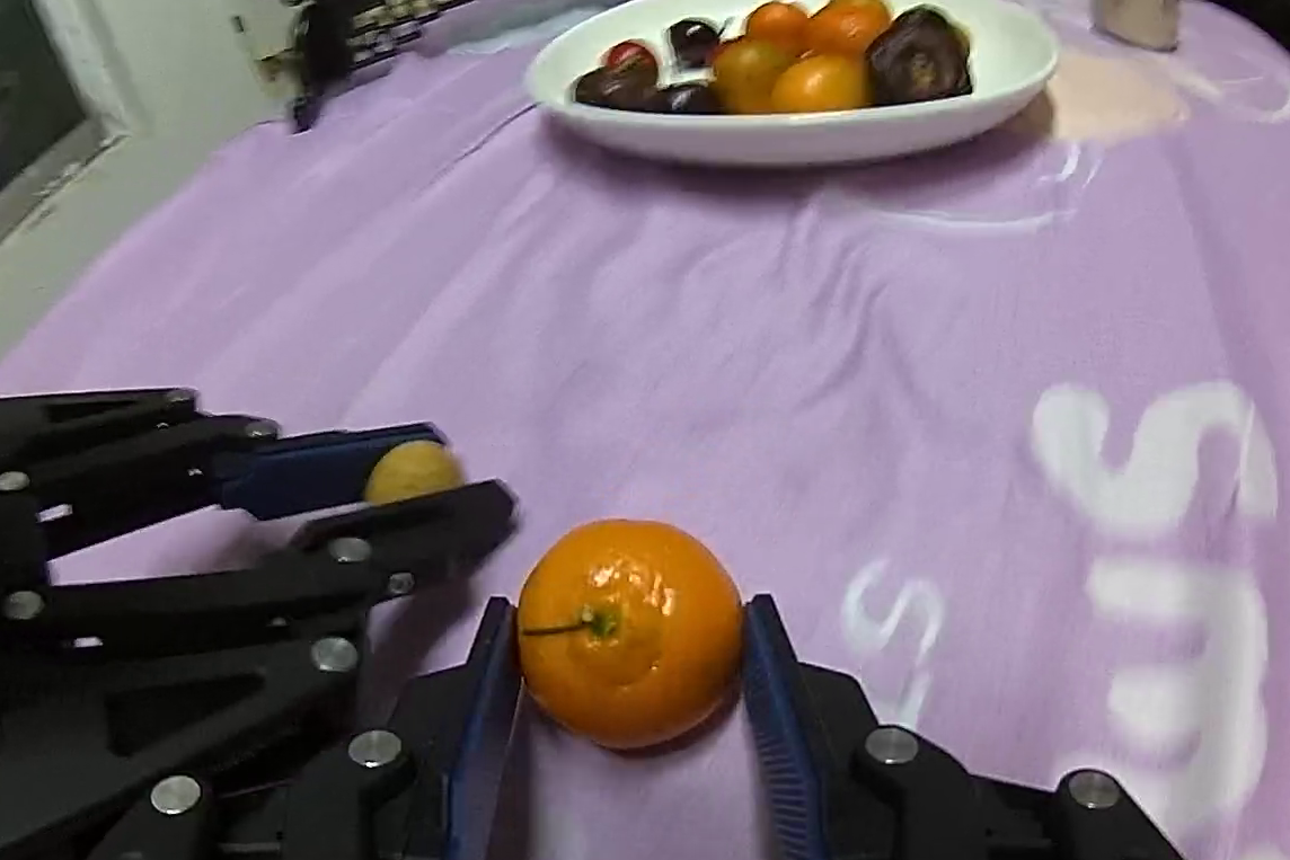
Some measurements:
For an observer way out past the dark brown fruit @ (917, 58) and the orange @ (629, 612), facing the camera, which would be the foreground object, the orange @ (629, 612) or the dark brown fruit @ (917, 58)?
the dark brown fruit

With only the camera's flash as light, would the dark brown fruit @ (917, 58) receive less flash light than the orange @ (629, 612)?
yes

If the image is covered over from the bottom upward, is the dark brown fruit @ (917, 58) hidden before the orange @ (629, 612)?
no

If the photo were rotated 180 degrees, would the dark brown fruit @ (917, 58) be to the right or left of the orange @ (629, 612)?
left

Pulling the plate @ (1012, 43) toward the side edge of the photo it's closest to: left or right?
right

